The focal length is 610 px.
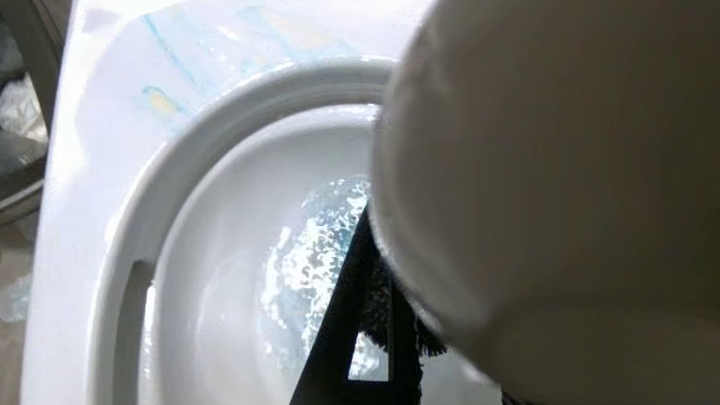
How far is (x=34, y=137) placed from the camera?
1.940 ft

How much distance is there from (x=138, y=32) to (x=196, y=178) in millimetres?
99

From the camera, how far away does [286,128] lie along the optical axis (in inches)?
17.16

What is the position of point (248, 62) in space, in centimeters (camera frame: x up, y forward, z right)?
(8.5, 37.8, -6.7)

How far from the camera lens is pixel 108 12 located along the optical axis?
0.39 metres

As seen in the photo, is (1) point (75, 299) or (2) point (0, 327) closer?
(1) point (75, 299)

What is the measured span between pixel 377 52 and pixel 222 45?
9.5 cm

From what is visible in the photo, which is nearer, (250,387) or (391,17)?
(391,17)

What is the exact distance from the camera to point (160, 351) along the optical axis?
0.42 metres

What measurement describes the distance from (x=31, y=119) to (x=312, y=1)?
0.38m

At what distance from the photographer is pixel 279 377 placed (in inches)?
19.10

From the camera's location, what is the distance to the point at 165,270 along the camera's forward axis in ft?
1.40

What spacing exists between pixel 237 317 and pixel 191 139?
0.16 meters

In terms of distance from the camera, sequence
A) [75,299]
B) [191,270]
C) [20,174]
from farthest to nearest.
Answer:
[20,174], [191,270], [75,299]

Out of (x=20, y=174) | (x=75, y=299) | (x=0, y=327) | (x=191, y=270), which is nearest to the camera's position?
(x=75, y=299)

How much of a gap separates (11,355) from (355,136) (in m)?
0.60

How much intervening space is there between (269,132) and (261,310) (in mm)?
148

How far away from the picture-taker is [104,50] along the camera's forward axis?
0.39 meters

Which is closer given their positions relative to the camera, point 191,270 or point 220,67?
point 220,67

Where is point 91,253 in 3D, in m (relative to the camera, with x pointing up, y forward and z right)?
(-0.031, 0.368, -0.159)

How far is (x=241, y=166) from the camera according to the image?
44.4 centimetres

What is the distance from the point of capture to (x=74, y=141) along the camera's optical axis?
0.38 meters

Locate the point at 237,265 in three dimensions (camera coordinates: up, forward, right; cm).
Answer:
(-4.9, 47.8, -9.5)
